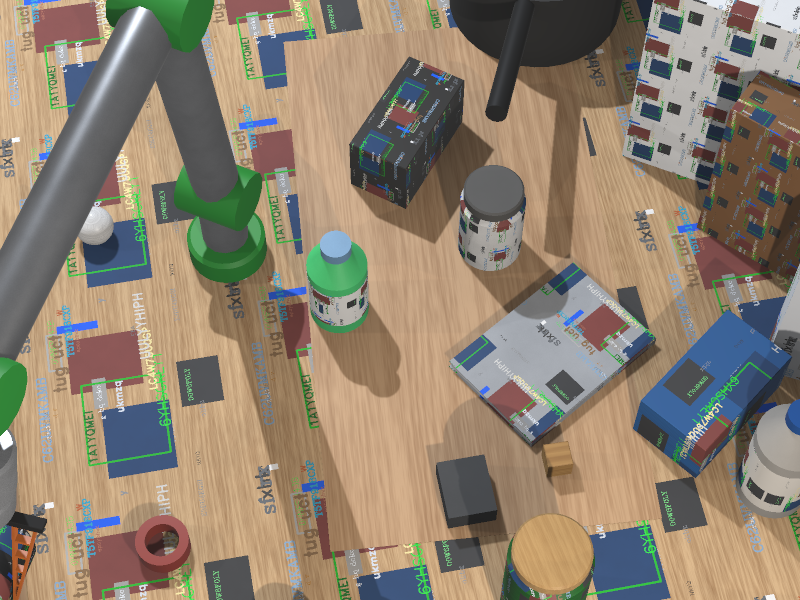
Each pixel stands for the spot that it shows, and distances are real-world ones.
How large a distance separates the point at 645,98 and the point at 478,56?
0.780 feet

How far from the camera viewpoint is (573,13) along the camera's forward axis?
1775mm

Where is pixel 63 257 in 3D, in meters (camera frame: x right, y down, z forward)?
(-0.253, -0.032, 1.262)

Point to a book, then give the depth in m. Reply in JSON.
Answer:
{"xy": [552, 353], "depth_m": 1.660}

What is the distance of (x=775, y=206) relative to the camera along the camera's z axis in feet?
5.367

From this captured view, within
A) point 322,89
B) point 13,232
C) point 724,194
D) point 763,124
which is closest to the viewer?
point 13,232

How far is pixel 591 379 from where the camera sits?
1.645 m

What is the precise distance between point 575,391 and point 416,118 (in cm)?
32.8

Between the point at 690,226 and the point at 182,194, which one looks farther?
the point at 690,226

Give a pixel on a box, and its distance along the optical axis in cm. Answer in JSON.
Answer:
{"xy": [406, 132], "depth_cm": 171.5}

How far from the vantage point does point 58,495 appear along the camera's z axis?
159.7cm

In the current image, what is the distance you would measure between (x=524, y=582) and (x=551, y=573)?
25 millimetres

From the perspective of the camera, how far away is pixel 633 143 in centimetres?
176.6

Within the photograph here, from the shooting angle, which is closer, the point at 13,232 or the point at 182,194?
the point at 13,232

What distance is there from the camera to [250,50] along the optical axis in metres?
1.862

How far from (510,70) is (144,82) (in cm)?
49.1

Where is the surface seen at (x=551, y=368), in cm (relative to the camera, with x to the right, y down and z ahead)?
(14.9, 6.7, 165.1)

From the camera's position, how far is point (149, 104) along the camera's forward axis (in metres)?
1.825

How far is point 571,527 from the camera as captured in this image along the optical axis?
4.674 feet
